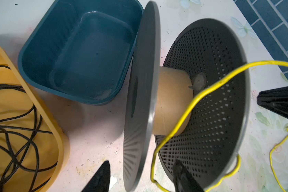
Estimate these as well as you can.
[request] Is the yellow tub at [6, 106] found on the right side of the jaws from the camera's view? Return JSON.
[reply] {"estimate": false}
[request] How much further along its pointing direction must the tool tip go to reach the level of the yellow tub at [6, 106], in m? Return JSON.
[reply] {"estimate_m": 0.126}
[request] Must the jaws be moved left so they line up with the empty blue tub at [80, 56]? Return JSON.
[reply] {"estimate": true}
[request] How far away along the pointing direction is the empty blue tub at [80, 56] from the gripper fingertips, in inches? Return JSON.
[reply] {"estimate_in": 8.5}
